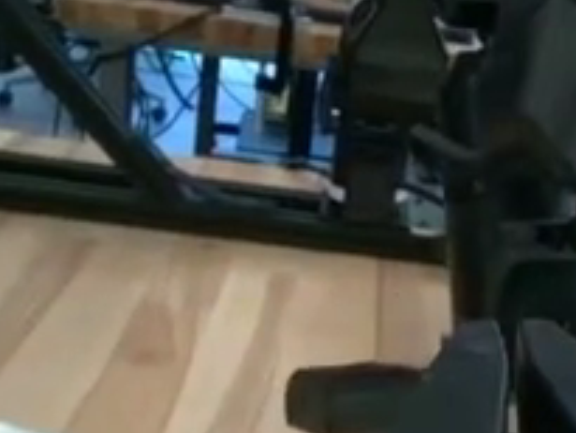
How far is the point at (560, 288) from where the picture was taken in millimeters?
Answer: About 301 millimeters.
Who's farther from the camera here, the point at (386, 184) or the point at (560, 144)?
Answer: The point at (386, 184).
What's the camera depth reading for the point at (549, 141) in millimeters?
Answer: About 255 millimeters.
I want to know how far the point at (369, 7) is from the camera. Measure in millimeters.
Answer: About 610 millimeters.
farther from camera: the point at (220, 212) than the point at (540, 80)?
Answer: Yes.
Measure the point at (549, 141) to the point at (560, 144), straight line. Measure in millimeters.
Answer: About 3 millimeters.
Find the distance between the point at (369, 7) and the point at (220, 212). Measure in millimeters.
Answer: About 176 millimeters.
